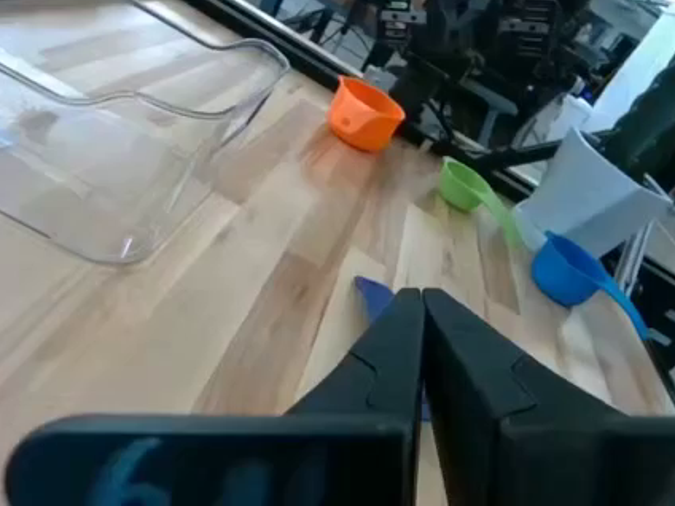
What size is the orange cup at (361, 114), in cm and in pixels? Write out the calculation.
Physical size ≈ 7.5 cm
Opposite edges: (333, 100), (392, 131)
Apparent size = √((392 − 333)² + (131 − 100)²) = 67 px
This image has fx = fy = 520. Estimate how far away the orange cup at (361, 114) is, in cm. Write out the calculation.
Distance from the camera = focal length × physical size ÷ apparent size = 520 × 7.5 ÷ 67 = 58.2 cm
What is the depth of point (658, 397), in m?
0.505
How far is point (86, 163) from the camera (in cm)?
33.4
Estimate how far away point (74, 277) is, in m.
0.260
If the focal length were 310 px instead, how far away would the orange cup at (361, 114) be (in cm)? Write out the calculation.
Distance from the camera = focal length × physical size ÷ apparent size = 310 × 7.5 ÷ 67 = 34.7 cm
